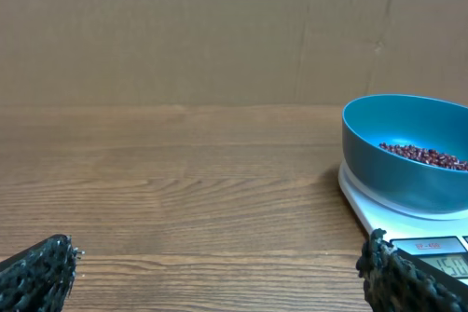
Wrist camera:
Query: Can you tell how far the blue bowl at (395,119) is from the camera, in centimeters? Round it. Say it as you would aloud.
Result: thirty-nine centimetres
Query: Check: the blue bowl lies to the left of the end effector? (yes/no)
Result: no
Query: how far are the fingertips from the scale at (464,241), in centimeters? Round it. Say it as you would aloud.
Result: thirty centimetres
